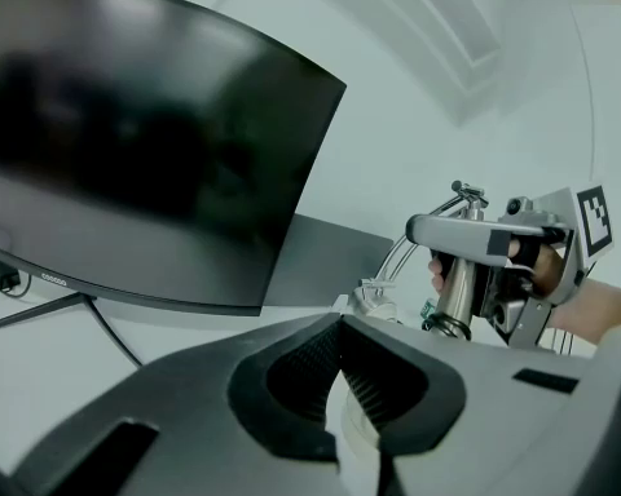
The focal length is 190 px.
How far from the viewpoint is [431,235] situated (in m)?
0.13

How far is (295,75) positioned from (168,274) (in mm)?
285

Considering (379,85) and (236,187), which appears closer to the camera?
(236,187)

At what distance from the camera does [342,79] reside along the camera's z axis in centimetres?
37.2

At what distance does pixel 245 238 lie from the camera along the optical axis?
0.25 m

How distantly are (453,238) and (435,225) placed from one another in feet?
0.05

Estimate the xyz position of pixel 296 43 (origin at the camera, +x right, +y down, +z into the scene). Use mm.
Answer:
(-50, -455, 304)

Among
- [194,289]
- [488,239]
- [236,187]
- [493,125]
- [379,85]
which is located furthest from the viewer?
[493,125]

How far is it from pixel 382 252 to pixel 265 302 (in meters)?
0.36

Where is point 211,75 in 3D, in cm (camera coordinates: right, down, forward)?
(-10.9, -17.0, 14.7)

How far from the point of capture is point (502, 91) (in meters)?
0.41

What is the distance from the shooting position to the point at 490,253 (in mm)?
103

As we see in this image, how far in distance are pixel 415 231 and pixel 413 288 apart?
2.396 ft

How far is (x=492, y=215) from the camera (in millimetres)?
518

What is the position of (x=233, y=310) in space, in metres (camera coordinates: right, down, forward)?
(-0.117, 0.095, 0.290)

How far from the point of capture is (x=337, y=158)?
0.45 meters

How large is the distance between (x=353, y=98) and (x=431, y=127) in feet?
1.11

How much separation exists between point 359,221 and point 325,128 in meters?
0.36

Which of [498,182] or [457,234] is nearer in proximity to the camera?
[457,234]

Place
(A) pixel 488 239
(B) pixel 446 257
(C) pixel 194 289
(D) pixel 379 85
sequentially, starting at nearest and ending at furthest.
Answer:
(A) pixel 488 239 → (B) pixel 446 257 → (C) pixel 194 289 → (D) pixel 379 85

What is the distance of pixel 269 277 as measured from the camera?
291 mm

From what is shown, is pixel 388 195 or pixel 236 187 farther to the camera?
pixel 388 195

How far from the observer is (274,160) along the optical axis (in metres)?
0.22
